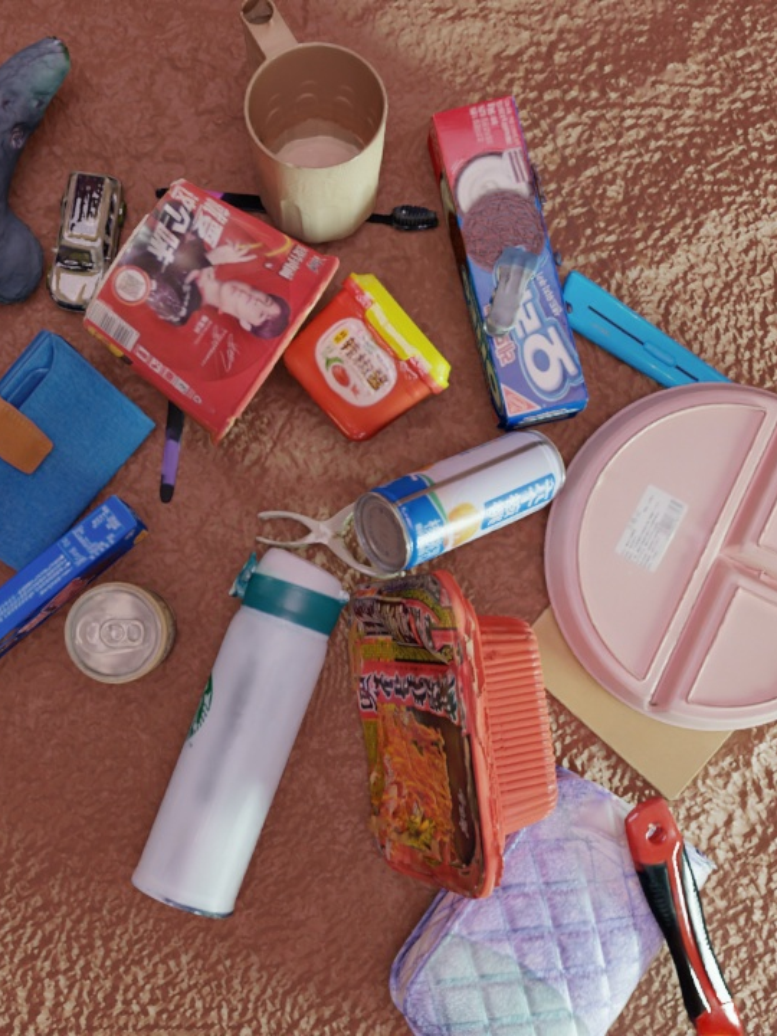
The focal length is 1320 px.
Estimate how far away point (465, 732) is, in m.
0.754
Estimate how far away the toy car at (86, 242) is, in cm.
85.5
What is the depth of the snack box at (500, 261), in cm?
85.8
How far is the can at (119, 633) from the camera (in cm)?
80.0
